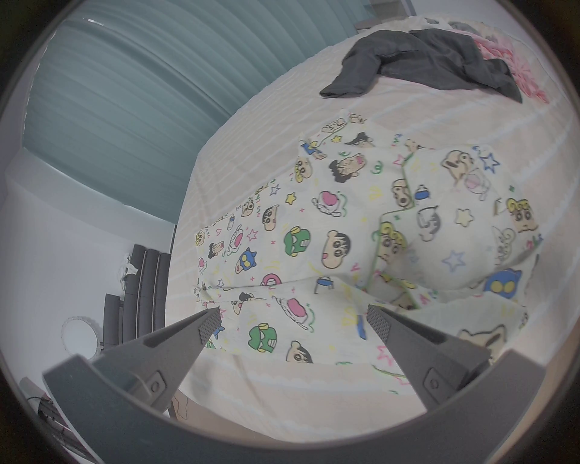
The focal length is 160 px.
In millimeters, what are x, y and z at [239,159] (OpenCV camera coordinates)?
(-170, -249, 493)

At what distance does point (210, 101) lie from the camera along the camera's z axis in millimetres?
929

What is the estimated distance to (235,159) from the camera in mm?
516

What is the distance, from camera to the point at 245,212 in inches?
13.57

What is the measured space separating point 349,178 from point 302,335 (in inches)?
8.91

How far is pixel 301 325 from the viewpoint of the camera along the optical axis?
0.591 feet

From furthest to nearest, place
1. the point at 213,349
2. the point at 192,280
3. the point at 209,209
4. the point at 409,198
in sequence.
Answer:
the point at 209,209 → the point at 192,280 → the point at 213,349 → the point at 409,198

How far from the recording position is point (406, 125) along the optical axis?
0.191 metres

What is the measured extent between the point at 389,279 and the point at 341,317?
0.067 metres

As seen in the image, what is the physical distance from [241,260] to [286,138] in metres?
0.324

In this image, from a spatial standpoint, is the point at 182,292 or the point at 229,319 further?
the point at 182,292

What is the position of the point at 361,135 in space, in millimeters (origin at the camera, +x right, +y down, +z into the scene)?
(127, -170, 233)

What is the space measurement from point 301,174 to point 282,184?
0.158 feet

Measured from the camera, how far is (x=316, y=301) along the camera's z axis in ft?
0.576

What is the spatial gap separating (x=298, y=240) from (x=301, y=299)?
0.090m

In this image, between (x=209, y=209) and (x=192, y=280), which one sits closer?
(x=192, y=280)

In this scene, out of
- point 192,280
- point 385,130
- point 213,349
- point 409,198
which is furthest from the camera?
point 192,280

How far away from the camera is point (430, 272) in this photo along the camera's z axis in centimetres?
13.0

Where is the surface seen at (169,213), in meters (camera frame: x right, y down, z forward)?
(-1.652, -0.260, 1.829)

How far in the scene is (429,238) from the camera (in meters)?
0.141

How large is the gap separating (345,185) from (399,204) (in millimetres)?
82

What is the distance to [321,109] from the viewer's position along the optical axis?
335 millimetres

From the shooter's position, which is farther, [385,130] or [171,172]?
[171,172]
